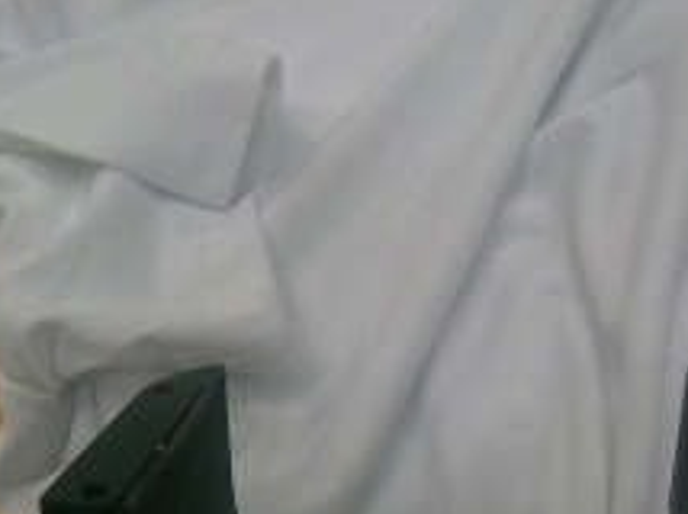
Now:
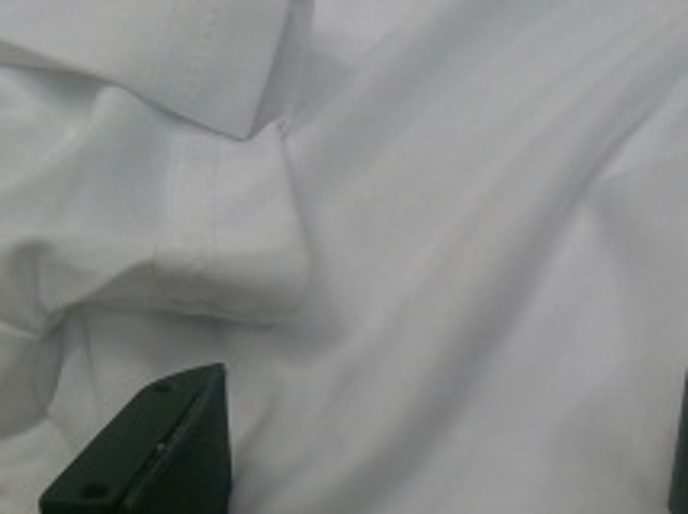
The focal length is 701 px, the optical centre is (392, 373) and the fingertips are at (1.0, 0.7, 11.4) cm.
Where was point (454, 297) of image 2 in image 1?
[415, 344]
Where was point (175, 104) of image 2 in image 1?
[163, 182]
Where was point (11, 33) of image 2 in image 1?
[15, 125]
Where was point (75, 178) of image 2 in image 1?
[81, 253]
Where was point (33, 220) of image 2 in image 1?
[46, 292]
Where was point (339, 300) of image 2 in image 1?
[314, 351]
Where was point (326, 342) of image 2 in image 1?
[306, 387]
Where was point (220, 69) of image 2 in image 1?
[202, 150]
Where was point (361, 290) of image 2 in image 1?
[333, 342]
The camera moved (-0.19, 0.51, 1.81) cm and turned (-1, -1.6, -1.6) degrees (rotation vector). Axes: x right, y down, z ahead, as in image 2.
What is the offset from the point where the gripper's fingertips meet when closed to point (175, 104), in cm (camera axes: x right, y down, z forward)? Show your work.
Match in image 1: (163, 182)
Lens distortion: small
With the camera's turn undone = (163, 182) rotated by (1, 1.6, 1.6) degrees = (189, 164)
Shift in y = 164 - 104 = 60 px
Pixels from centre = 164 - 373 = -209 px
Depth = (focal length * move down - pixels from centre * move ahead) / shift = (701 * 0.51 - (-209) * 1.81) / 60 = (357.51 - (-378.29)) / 60 = 735.8 / 60 = 12.3 cm
Right of the camera = (x - centre x) * depth / focal length = (175 - 392) * 12.3 / 701 = -3.8 cm
Down from the camera = (y - centre y) * depth / focal length = (104 - 373) * 12.3 / 701 = -4.7 cm
Offset = (right, down, depth) - fingertips = (-3.8, -4.7, 12.3) - (1.0, 0.7, 11.4) = (-4.8, -5.4, 0.9) cm
Between the fingers? no
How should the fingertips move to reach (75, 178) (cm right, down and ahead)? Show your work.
Match in image 1: (81, 253)
Lens distortion: small
With the camera's turn undone = (81, 253) rotated by (1, 1.6, 1.6) degrees = (107, 234)
Shift in y = 234 - 178 = 56 px
Pixels from centre = 234 - 373 = -139 px
Depth = (focal length * move down - pixels from centre * move ahead) / shift = (701 * 0.51 - (-139) * 1.81) / 56 = (357.51 - (-251.59)) / 56 = 609.1 / 56 = 10.9 cm
Right of the camera = (x - centre x) * depth / focal length = (75 - 392) * 10.9 / 701 = -4.9 cm
Down from the camera = (y - centre y) * depth / focal length = (178 - 373) * 10.9 / 701 = -3.0 cm
Offset = (right, down, depth) - fingertips = (-4.9, -3.0, 10.9) - (1.0, 0.7, 11.4) = (-5.9, -3.7, -0.5) cm
Between the fingers? no
